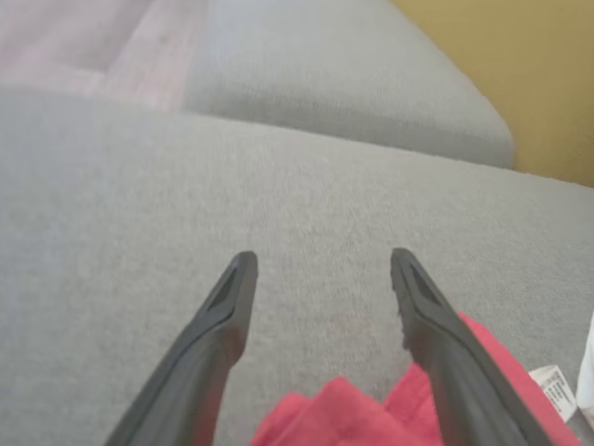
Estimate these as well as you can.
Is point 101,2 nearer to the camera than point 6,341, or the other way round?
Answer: Point 6,341, I think.
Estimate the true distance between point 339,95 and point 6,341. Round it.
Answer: ~45 centimetres
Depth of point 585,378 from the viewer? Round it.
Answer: The camera is 18 centimetres from point 585,378.
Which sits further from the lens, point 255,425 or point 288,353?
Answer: Point 288,353 is more distant.
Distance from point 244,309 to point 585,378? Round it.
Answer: 22 centimetres
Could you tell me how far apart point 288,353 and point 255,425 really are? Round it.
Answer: It comes to 3 centimetres.
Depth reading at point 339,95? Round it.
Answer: Somewhere near 49 centimetres.
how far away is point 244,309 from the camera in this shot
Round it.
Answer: Roughly 9 centimetres from the viewpoint.
